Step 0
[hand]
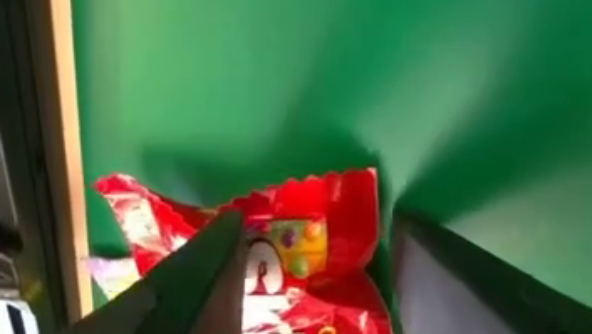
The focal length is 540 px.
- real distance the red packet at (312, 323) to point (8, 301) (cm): 9.1
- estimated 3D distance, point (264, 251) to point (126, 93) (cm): 4.9
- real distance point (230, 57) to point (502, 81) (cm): 4.9
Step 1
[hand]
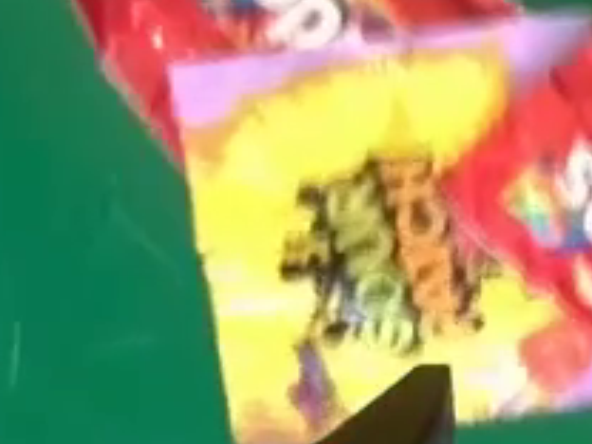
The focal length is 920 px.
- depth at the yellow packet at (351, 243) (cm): 17.0
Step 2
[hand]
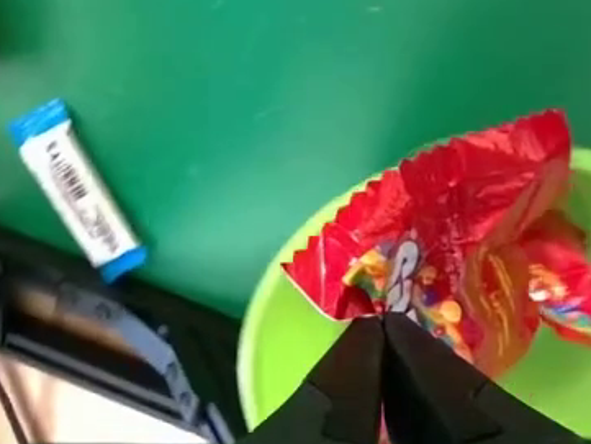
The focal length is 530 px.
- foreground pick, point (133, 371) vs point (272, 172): point (272, 172)
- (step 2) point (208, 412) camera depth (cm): 23.0
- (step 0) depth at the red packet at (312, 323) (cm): 10.6
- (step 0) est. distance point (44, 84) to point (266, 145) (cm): 5.1
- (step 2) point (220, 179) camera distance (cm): 26.3
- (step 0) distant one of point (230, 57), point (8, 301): point (8, 301)
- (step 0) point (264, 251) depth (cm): 10.2
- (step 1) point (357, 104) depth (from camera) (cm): 17.2
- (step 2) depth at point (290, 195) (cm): 25.7
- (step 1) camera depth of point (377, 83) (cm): 17.2
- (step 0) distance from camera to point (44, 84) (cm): 11.7
